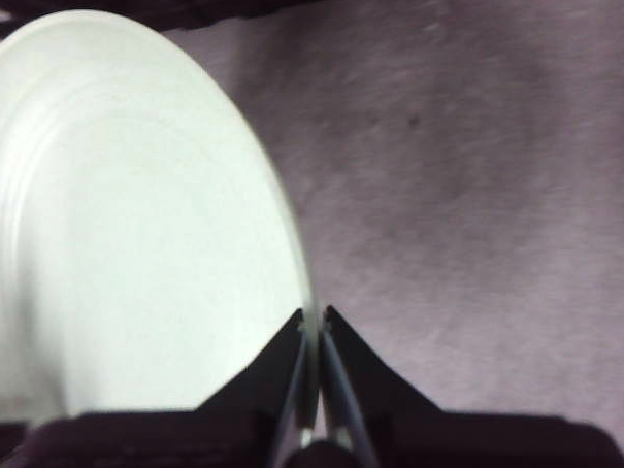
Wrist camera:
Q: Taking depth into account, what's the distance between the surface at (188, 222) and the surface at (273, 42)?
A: 17.5 centimetres.
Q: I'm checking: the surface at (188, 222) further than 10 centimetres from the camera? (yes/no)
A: Yes.
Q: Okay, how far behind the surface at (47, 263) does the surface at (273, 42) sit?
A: 9.1 centimetres.
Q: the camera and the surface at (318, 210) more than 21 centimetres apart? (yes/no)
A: Yes.
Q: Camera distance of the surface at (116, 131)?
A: 18.1 centimetres.
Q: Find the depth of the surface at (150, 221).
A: 17.9 centimetres.
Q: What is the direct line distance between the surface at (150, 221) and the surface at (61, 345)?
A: 7.9 centimetres.
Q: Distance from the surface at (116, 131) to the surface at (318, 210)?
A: 13.6 centimetres.
